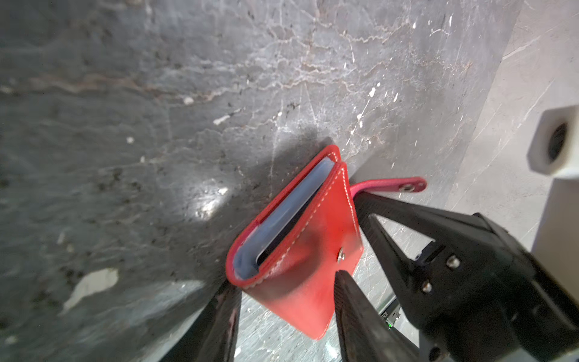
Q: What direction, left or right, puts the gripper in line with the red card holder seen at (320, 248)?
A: Right, as far as I can tell.
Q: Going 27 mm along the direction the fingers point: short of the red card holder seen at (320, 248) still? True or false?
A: false
